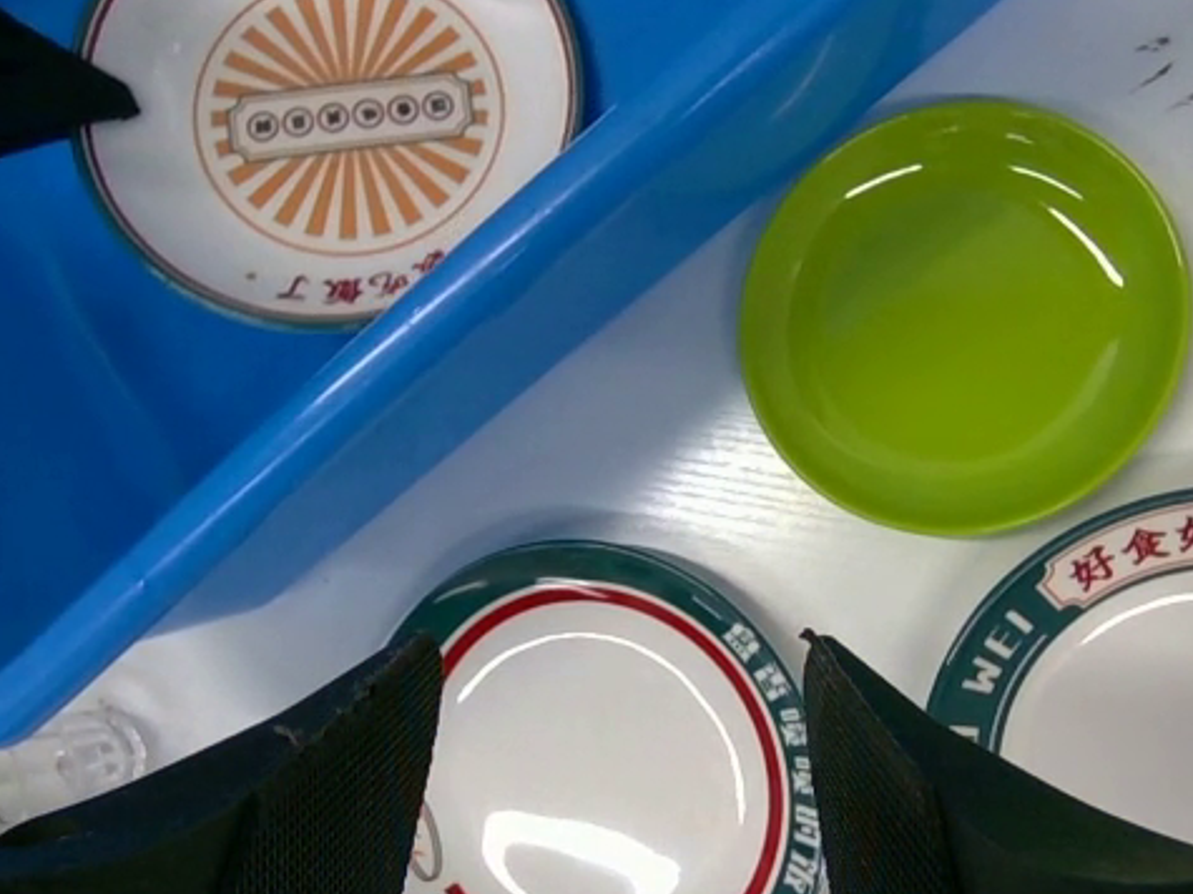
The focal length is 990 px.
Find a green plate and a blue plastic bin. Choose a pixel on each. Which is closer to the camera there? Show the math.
Green plate: at (968, 307), depth ≈ 35.1 cm
Blue plastic bin: at (64, 435), depth ≈ 43.0 cm
Compare the depths: 35.1 < 43.0
Closer: green plate
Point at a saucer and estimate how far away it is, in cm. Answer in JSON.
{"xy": [352, 96], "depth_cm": 40.6}
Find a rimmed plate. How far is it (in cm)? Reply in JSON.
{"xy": [616, 875], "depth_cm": 39.1}
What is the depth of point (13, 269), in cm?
46.6
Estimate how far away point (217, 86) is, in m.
0.40
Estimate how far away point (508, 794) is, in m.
0.41
